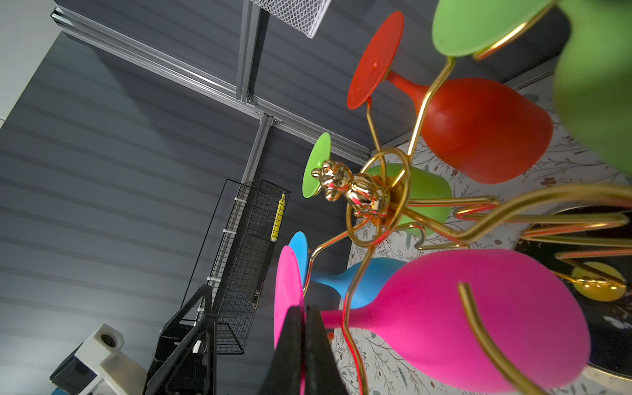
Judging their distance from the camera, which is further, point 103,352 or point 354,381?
point 354,381

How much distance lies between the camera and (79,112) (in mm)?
567

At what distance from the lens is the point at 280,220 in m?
0.554

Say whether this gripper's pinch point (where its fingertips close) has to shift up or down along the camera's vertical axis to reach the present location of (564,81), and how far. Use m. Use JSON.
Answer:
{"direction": "up", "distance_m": 0.109}

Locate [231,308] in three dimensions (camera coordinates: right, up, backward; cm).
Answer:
(-20.1, -30.3, -61.5)

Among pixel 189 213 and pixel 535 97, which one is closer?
pixel 535 97

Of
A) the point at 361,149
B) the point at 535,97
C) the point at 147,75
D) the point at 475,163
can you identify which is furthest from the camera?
the point at 361,149

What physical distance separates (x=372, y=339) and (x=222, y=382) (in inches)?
16.69

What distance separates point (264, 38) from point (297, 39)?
0.077 m

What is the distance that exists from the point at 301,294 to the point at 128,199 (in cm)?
66.9

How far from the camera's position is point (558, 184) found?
0.947 ft

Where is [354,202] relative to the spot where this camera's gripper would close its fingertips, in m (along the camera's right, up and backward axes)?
(0.034, 0.044, -0.054)

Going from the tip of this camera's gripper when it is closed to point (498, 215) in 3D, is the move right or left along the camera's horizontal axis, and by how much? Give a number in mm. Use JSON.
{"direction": "right", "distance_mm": 62}

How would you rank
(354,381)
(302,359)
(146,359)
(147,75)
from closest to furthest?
(302,359), (354,381), (146,359), (147,75)

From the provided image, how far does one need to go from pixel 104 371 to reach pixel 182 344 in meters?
0.077

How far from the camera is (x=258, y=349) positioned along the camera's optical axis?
0.641 meters

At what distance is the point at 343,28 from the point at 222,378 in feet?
2.745

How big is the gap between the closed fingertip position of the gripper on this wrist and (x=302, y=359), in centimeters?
2.3

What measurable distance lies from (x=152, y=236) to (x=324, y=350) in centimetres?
66.4

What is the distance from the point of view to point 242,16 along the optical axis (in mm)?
422

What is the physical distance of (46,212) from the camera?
522mm

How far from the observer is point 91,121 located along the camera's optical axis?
57.2 cm

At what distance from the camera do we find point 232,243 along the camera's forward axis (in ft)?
2.081

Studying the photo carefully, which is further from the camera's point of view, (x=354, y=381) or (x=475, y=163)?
(x=354, y=381)

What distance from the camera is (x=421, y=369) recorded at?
124mm

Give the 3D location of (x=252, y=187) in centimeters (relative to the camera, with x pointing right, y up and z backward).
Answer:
(-15.5, 1.5, -66.5)

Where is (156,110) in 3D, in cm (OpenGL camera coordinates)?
(-41.9, 21.8, -62.7)
